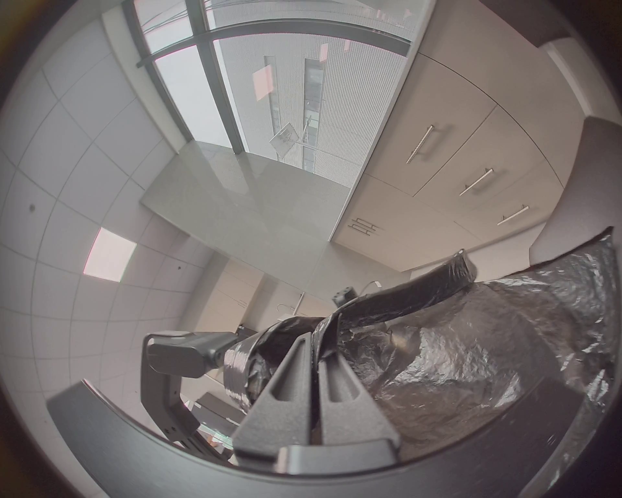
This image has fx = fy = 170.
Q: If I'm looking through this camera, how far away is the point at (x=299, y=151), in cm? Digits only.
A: 133.1
